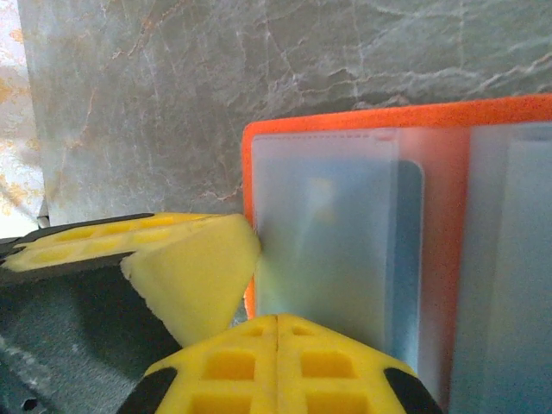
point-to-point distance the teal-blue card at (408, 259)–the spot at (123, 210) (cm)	19
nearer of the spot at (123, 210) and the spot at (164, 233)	spot at (164, 233)
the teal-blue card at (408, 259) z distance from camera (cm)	7
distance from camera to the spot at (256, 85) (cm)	10
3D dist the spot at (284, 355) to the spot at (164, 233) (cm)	5
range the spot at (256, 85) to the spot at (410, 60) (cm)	5
